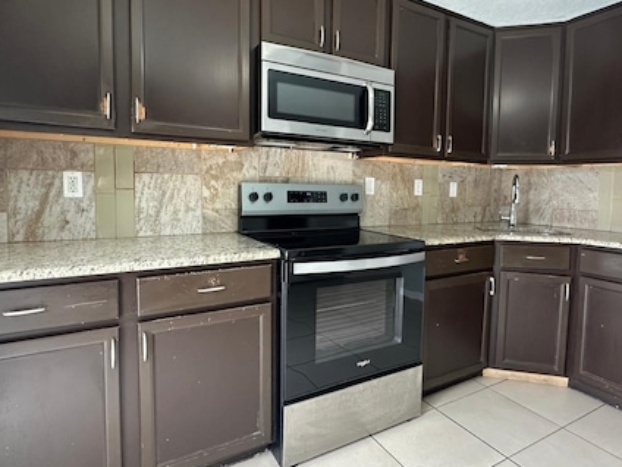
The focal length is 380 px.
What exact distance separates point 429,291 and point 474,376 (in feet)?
2.57

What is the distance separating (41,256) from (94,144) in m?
0.60

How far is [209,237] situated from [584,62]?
2.55 meters

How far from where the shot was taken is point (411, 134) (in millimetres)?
2224

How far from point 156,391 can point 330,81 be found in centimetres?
154

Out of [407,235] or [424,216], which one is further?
[424,216]

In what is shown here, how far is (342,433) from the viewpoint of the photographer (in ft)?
5.89

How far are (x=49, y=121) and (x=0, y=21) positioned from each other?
35 cm

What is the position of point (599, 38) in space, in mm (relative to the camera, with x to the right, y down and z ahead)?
(1800, -1213, 2176)

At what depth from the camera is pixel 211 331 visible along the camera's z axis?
1.54 m

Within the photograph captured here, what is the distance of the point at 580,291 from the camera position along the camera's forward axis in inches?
84.9

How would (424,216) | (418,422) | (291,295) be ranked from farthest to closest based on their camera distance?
(424,216), (418,422), (291,295)

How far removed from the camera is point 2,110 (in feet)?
4.52

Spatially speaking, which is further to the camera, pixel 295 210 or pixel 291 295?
pixel 295 210

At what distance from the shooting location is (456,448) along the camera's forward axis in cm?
178

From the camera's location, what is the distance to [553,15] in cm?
227

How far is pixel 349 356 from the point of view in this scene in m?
1.78

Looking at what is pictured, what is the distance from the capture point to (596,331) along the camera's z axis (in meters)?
2.12

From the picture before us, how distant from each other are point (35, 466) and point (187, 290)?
0.71m

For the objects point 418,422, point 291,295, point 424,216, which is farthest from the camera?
point 424,216

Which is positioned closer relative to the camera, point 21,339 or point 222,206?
point 21,339

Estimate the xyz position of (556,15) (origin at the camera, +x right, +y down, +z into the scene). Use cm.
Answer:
(160, -142, 227)

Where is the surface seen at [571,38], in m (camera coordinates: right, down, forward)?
(1.72, -1.28, 2.31)
